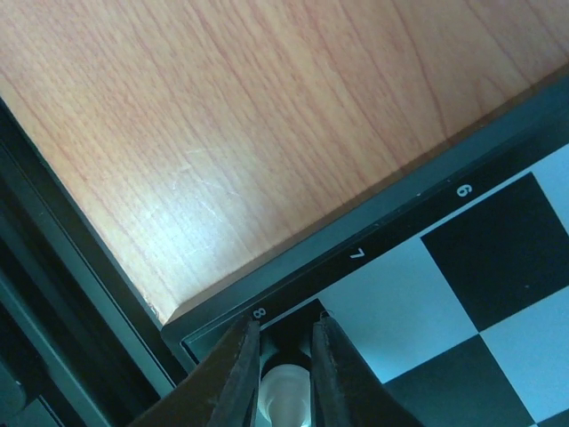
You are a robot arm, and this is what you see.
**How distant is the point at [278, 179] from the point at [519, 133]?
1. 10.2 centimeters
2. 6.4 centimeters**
2. 6.4 centimeters

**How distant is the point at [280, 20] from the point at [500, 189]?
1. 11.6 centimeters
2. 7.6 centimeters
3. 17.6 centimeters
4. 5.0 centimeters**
2. 7.6 centimeters

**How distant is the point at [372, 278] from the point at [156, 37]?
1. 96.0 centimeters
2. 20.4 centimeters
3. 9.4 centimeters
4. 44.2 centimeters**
3. 9.4 centimeters

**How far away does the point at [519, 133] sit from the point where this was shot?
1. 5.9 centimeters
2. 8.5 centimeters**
2. 8.5 centimeters

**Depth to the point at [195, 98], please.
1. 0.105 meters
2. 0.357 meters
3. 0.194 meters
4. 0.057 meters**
1. 0.105 meters

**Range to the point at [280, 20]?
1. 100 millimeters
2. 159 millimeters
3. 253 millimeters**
1. 100 millimeters

